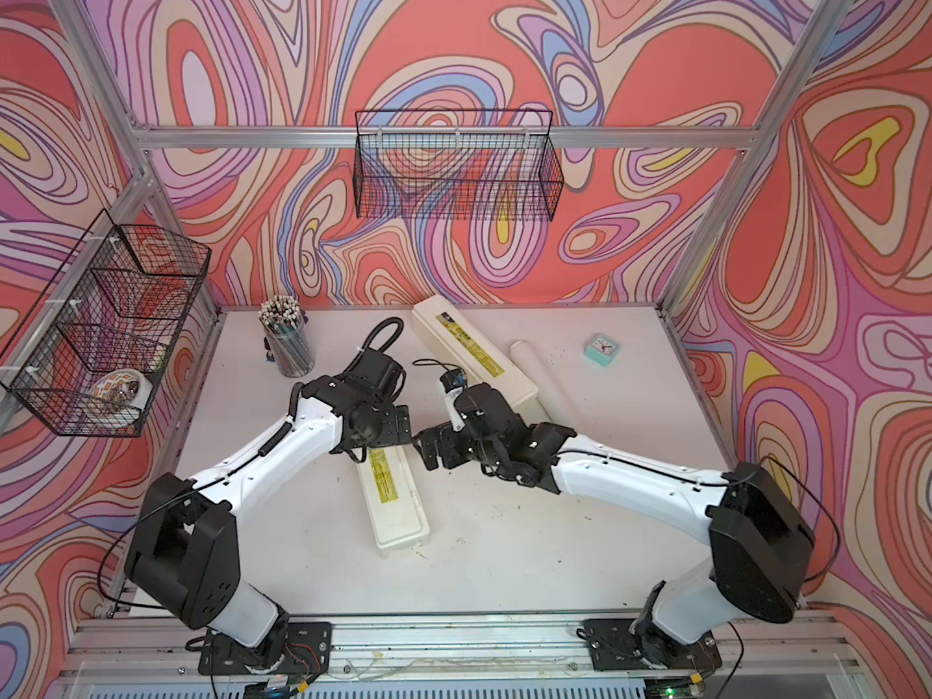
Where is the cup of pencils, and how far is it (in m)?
(285, 319), 0.956 m
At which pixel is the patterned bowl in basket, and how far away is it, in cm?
(130, 386), 74.0 cm
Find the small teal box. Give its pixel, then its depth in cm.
(601, 349), 111.2 cm
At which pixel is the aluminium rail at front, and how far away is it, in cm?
(104, 653), 76.2 cm
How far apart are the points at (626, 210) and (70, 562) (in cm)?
125.0
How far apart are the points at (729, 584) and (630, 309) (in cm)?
90.6
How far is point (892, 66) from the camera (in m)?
0.672
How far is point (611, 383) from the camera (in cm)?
110.1
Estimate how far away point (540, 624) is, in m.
0.784
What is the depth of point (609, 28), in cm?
80.2
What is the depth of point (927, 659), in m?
0.633
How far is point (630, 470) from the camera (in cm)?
52.4
